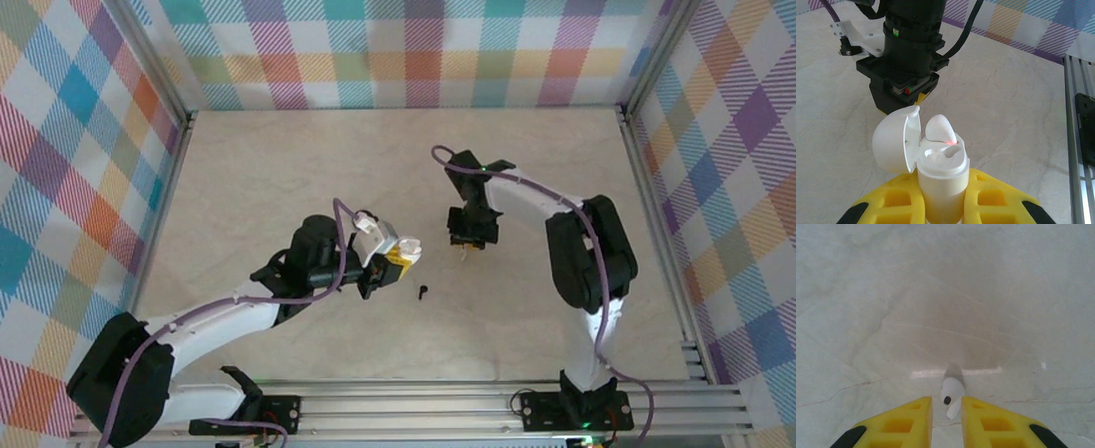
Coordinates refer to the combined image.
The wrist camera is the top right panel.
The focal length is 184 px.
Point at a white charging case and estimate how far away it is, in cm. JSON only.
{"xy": [940, 179], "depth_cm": 6.2}
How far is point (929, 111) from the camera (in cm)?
33.2
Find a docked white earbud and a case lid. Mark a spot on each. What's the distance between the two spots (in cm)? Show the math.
Docked white earbud: pixel (937, 129), depth ~ 8.4 cm
Case lid: pixel (892, 144), depth ~ 6.2 cm
Difference in the image plane ~ 1.5 cm
Depth difference = 8.4 - 6.2 = 2.2 cm
Distance = sqrt(difference in the image plane**2 + depth difference**2) = sqrt(1.5**2 + 2.2**2) = 2.7 cm
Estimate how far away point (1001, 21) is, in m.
0.598
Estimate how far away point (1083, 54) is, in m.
0.566
